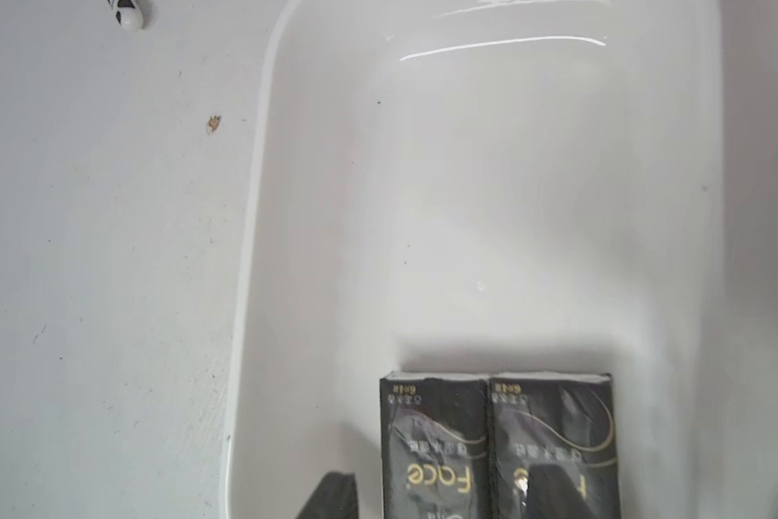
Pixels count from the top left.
> Would turning the camera to the left make the black-and-white handle at (128,14) drift toward the edge of the frame?
A) no B) yes
A
> For the black-and-white handle at (128,14) to switch to the other side of the gripper, must it move left or right in the camera's view?
A) left B) right
B
